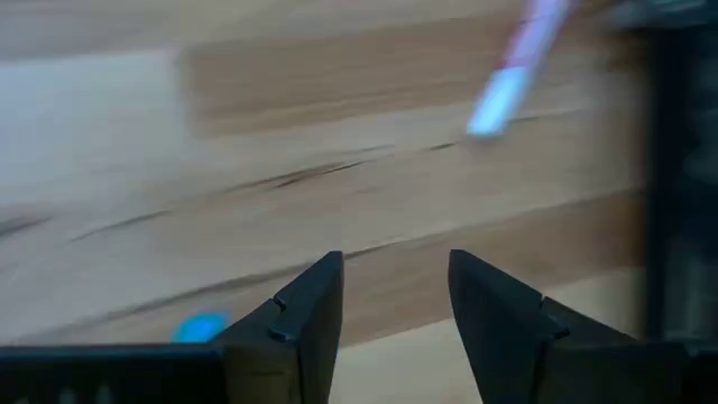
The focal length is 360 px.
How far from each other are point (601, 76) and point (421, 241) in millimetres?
116

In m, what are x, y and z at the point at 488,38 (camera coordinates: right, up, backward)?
(0.052, 0.070, -0.154)

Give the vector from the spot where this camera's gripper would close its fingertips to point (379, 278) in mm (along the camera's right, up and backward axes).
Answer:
(-4, -16, -55)

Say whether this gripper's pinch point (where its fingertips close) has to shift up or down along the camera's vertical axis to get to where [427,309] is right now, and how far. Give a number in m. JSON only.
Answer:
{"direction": "down", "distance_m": 0.032}

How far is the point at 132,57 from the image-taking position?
0.408 ft

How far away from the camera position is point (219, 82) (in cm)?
13.2

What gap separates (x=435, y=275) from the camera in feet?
0.560

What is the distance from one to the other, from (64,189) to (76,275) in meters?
0.033

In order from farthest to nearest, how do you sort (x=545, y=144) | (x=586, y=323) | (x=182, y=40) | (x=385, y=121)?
(x=545, y=144), (x=385, y=121), (x=182, y=40), (x=586, y=323)

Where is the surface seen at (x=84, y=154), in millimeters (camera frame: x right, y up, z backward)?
(-99, 17, -127)

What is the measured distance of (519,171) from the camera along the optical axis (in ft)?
0.559

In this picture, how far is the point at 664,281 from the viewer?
0.620 feet

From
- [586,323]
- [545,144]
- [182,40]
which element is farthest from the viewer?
[545,144]

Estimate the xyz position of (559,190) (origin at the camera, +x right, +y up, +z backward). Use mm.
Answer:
(95, 6, -178)

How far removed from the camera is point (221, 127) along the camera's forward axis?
0.136m

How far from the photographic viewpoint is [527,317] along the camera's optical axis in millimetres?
65

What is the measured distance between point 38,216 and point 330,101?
0.369 feet

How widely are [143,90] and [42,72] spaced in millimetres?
30

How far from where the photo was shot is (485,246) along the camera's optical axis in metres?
0.174

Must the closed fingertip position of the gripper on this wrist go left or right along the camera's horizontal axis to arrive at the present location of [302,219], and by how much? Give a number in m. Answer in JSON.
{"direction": "left", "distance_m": 0.037}

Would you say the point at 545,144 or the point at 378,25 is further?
the point at 545,144

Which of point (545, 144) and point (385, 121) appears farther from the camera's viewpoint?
point (545, 144)

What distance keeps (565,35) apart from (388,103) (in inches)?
3.49

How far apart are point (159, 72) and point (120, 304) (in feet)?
0.294

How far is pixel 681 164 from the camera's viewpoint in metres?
0.169

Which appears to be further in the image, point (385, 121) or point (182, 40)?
point (385, 121)

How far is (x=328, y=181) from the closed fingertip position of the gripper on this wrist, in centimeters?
5.5
